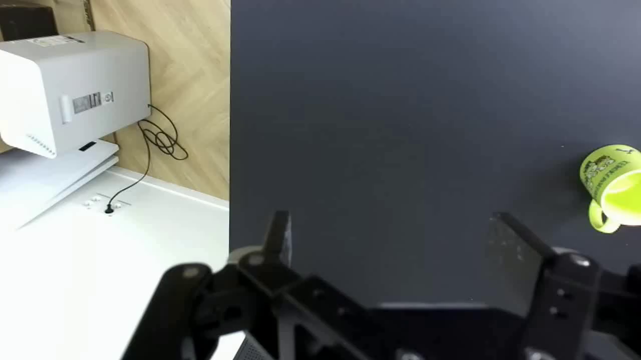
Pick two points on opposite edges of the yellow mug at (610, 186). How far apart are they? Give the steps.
True span ≈ 13.5 cm
Endpoints: (610, 145), (610, 233)
Apparent span = 233 - 145 = 88 px
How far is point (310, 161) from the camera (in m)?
0.731
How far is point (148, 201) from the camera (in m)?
1.798
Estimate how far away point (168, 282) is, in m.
0.103
